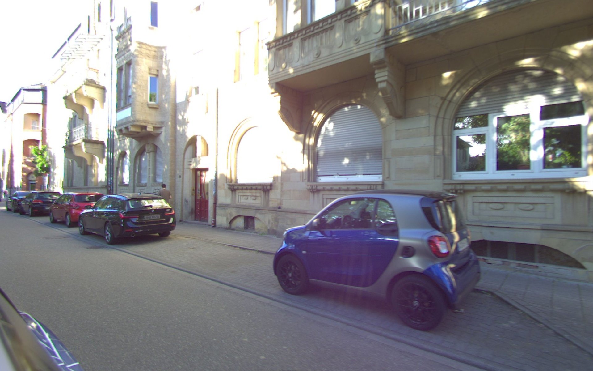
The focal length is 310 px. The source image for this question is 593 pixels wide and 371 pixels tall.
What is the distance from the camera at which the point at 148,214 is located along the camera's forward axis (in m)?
9.03

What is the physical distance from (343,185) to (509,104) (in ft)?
12.4

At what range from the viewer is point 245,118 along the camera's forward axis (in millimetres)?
11183

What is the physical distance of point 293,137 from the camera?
29.9 ft

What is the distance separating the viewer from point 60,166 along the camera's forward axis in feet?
93.9

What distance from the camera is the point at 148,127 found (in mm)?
14450

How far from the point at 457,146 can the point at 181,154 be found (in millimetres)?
11314

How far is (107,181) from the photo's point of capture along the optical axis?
19485 mm

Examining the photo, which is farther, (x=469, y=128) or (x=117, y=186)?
(x=117, y=186)

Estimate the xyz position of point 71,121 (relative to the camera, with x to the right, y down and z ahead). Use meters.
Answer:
(-18.51, -5.09, 25.88)

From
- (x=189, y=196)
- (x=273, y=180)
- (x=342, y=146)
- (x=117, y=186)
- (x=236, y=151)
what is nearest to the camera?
(x=342, y=146)

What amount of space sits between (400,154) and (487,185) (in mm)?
1832

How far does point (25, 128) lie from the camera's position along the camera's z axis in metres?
42.3

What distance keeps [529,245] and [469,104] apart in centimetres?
284

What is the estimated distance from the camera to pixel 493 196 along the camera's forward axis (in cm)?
580

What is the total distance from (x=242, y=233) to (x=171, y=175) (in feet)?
19.1

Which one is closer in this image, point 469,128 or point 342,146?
point 469,128

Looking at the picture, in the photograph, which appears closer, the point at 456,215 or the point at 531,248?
the point at 456,215

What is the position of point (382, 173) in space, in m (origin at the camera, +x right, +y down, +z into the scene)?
(2.21, -0.26, 7.55)

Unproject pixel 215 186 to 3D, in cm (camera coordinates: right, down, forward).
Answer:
(-302, 8, 1209)

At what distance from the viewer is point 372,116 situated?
7744 mm

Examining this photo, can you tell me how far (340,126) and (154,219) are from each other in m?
5.99

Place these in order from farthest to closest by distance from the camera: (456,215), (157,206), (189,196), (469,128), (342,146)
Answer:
(189,196) > (157,206) > (342,146) > (469,128) > (456,215)
